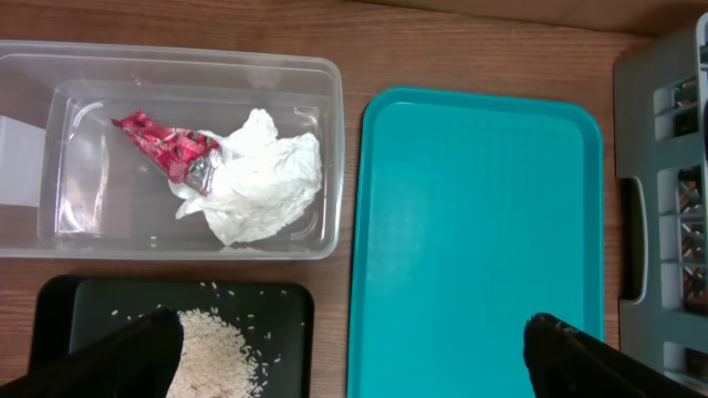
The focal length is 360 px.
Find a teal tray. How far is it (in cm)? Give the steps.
Position in the image: (478, 244)
Edges: (355, 243), (602, 243)
Span in the image = 602 − 355 = 247 px
Actual span ≈ 30.2 cm
Depth = focal length × actual span ÷ span in the image = 360 × 30.2 ÷ 247 = 44.0 cm
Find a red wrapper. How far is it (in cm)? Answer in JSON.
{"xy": [175, 147], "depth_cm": 36.2}
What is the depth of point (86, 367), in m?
0.063
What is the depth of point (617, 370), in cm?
6.5
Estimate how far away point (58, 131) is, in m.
0.386
